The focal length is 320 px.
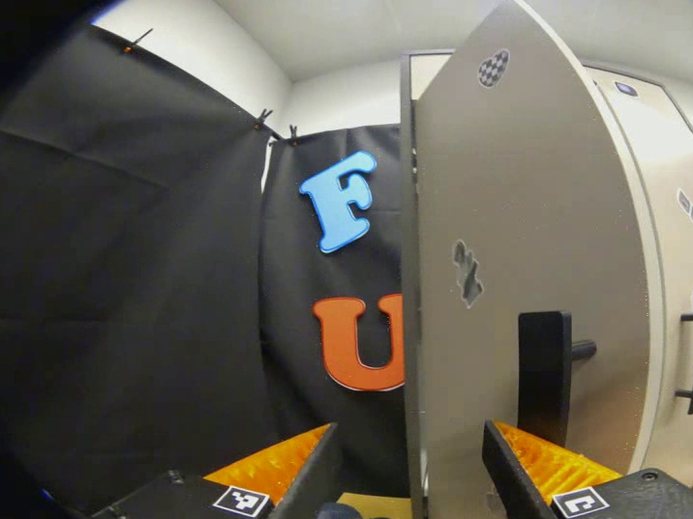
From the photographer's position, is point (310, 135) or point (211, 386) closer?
point (211, 386)

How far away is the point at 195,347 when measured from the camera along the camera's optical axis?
2.288 ft

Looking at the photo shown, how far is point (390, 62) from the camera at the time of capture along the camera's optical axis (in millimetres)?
1450

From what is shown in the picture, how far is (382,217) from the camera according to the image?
37.22 inches

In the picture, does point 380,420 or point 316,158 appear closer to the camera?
point 380,420

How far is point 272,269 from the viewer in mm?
967

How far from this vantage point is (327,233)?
3.253 ft

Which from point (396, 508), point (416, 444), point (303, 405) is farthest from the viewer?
point (303, 405)

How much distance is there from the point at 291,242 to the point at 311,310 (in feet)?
0.842

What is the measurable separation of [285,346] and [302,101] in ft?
4.788

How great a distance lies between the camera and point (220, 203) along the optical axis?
32.65 inches

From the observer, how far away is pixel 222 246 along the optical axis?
0.829m

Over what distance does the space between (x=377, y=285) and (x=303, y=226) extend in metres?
0.336

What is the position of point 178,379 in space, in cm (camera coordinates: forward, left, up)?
(63.1, 43.4, -30.9)

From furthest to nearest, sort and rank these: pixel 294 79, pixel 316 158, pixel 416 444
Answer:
1. pixel 294 79
2. pixel 316 158
3. pixel 416 444

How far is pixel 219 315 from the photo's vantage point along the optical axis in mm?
786

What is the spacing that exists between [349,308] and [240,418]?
50.3 cm

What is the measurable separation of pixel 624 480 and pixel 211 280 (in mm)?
868

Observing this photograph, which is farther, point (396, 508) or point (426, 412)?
point (396, 508)

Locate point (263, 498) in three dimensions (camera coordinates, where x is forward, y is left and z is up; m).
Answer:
(0.063, 0.031, -0.077)

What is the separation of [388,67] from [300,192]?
1108 millimetres

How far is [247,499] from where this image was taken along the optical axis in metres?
0.061

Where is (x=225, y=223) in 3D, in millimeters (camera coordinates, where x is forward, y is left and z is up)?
(846, 355, 122)
